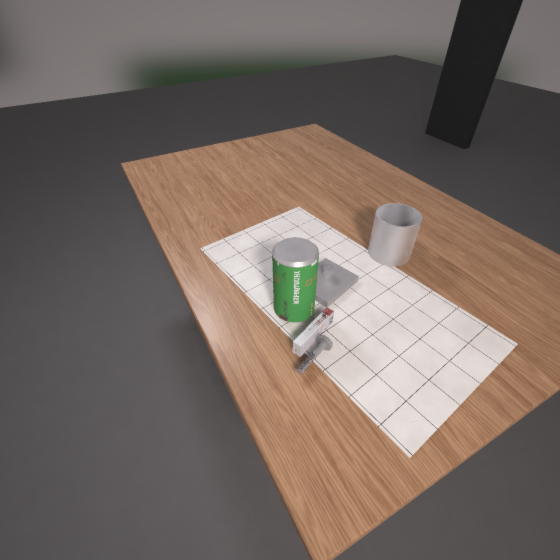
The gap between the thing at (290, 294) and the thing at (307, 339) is 18 mm.
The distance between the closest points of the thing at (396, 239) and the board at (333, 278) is 68 mm.
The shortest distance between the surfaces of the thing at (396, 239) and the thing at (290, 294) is 165 mm.
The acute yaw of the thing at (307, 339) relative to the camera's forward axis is 40°.
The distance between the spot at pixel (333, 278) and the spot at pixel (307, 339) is 152 mm.
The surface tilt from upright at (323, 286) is 90°.
